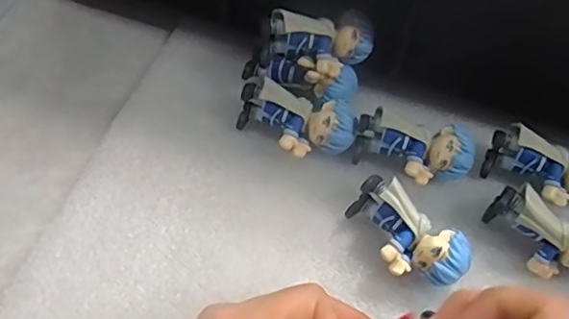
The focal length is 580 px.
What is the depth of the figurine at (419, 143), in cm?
31.0
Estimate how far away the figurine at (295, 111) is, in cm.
31.2
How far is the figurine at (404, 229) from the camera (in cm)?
28.4
